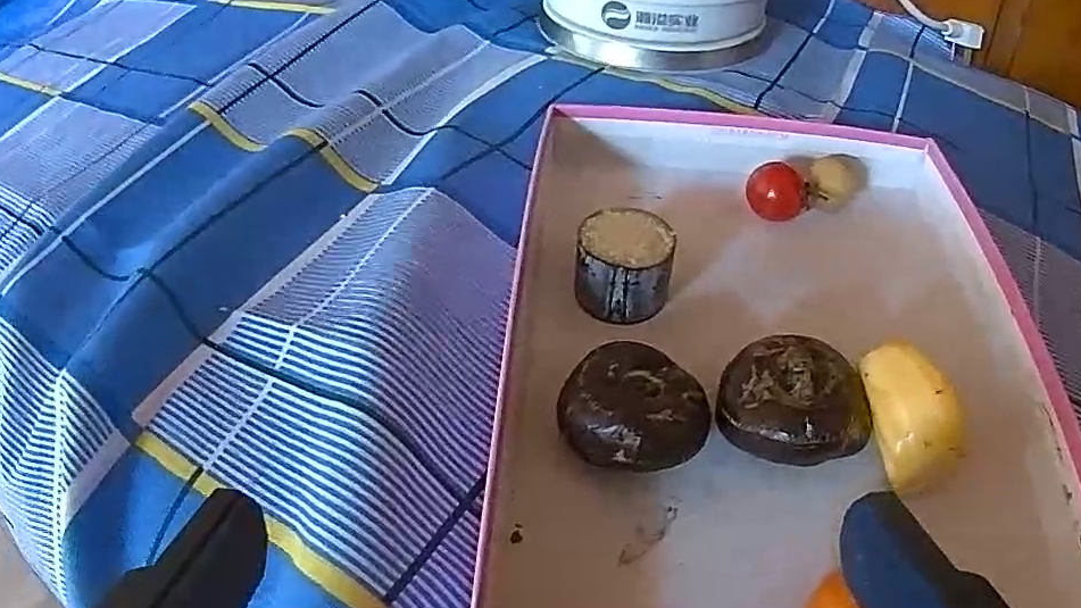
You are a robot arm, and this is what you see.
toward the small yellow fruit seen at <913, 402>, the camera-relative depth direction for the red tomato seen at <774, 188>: closer
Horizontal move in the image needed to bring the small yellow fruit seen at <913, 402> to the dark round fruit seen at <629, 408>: left.
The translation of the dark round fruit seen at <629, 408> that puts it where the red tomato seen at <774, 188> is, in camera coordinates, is 0.07m to the right, 0.08m up and 0.08m forward.
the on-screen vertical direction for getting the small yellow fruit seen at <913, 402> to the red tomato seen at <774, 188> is up
